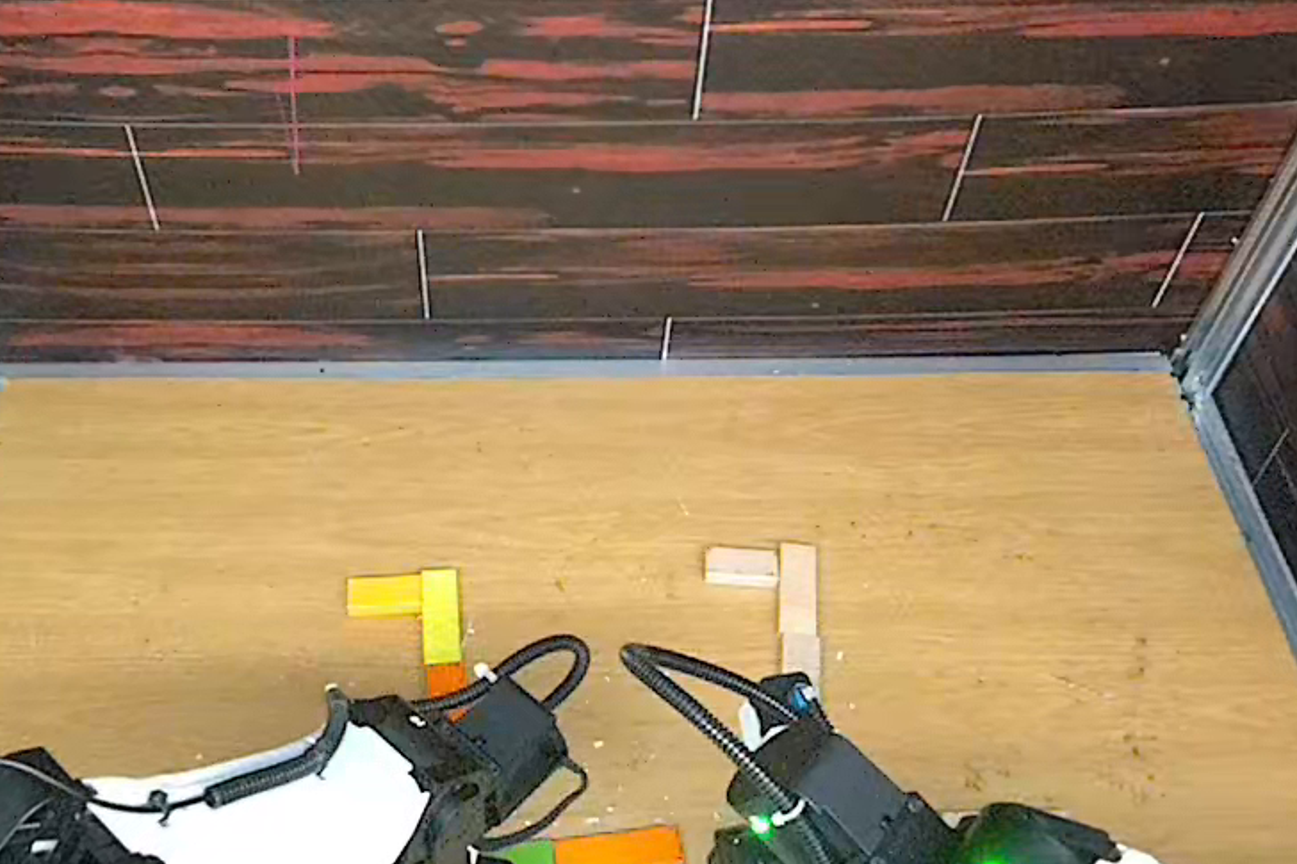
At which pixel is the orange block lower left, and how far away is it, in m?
(633, 852), 0.902 m
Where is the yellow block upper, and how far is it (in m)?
(439, 645), 1.018 m
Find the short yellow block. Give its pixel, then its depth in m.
(369, 599), 1.040 m
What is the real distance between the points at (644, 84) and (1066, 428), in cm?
50.9
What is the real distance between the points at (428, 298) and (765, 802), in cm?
68.4
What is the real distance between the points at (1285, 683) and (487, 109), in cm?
76.6
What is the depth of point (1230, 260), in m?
1.153
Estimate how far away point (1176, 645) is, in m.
1.024
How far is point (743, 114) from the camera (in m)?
1.023
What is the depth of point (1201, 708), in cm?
99.6
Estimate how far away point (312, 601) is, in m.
1.058
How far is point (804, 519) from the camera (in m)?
1.113
